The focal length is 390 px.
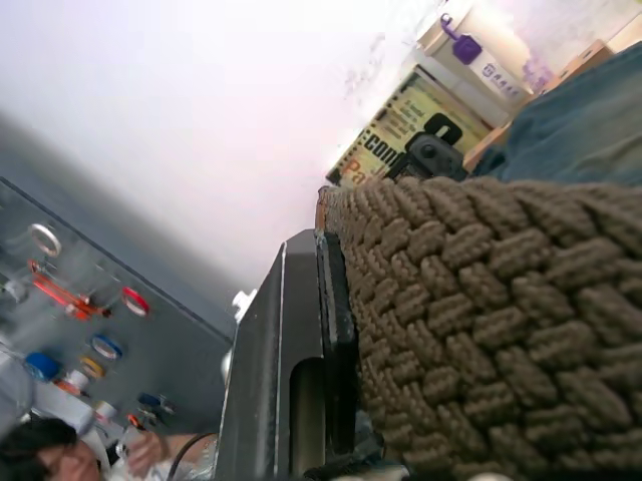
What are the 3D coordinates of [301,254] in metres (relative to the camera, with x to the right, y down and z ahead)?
(-0.004, 0.003, 0.072)

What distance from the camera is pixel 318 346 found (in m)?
0.060

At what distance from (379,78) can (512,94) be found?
217mm

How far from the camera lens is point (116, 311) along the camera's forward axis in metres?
1.074

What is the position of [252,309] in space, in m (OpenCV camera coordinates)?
(-0.012, 0.013, 0.072)

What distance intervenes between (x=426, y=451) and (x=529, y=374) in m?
0.019

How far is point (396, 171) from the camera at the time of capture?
0.694 meters

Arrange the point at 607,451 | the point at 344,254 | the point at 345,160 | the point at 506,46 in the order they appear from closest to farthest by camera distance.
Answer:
the point at 607,451
the point at 344,254
the point at 506,46
the point at 345,160

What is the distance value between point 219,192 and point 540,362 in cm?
87.8

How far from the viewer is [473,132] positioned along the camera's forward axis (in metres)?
0.643

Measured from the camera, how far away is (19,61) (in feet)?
2.735

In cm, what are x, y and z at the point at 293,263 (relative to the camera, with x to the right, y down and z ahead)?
(-0.5, 0.4, 7.1)

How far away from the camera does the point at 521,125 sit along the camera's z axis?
1.527ft

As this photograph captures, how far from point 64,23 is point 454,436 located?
100.2 cm

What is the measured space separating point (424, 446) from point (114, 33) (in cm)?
92.7

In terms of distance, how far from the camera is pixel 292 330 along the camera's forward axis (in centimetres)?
6.2

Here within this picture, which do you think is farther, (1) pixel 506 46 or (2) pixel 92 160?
(2) pixel 92 160

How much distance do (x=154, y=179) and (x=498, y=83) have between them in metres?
0.734

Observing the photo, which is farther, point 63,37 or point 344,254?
point 63,37

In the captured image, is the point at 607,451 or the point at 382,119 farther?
the point at 382,119

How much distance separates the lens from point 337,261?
0.070 metres

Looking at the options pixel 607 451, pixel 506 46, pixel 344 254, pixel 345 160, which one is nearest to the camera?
pixel 607 451

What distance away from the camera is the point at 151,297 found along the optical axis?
99.5 centimetres
